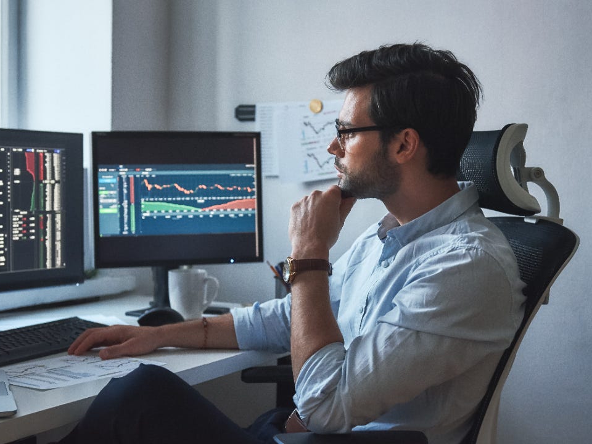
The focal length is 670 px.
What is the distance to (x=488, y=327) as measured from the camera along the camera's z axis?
41.6 inches

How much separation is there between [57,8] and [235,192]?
89 centimetres

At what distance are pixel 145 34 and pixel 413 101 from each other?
132cm

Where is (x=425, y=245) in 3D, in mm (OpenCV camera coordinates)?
(232, 43, 1220)

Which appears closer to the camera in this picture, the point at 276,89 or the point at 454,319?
the point at 454,319

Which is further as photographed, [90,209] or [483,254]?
[90,209]

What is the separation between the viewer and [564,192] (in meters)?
1.74

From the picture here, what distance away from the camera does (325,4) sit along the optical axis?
2.09 m

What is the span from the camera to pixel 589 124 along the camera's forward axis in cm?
171

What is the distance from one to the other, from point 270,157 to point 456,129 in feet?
3.33

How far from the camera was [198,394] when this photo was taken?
108cm

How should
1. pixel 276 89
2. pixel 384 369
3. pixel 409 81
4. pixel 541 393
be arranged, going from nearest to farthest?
pixel 384 369
pixel 409 81
pixel 541 393
pixel 276 89

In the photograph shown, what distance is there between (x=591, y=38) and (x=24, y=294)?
1628 millimetres

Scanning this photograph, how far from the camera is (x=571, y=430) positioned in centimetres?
176

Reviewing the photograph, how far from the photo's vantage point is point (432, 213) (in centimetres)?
126

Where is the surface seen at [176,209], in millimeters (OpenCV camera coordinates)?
(-336, -34, 1876)

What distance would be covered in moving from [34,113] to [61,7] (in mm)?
356

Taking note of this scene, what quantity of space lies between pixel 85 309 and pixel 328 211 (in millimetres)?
910

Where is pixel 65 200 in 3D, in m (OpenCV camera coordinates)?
(-0.58, -0.06, 1.67)

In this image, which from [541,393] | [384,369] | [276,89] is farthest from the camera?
[276,89]

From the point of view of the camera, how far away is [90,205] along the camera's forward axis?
1881 millimetres

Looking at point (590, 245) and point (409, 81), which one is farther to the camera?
point (590, 245)

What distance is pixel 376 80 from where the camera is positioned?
50.1 inches
